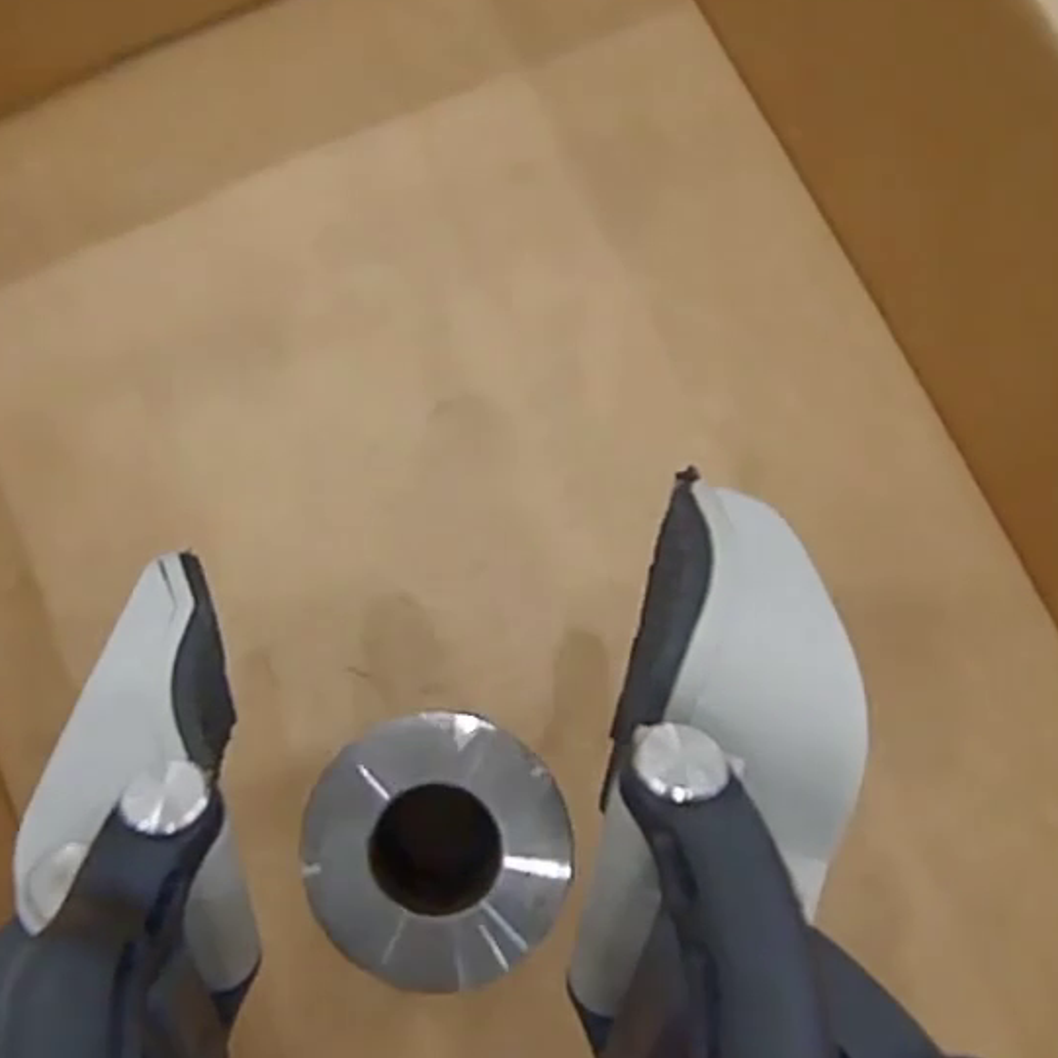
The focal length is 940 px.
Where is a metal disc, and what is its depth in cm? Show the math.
Location: (433, 851)
Opposite edges: (339, 947), (533, 754)
Apparent size = sqrt((533 - 339)^2 + (947 - 754)^2) = 274 px
True size ≈ 3.7 cm
Depth = focal length * true size / apparent size = 940 * 3.7 / 274 = 12.7 cm
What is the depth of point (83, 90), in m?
0.207
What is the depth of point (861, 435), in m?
0.186
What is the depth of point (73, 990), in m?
0.070
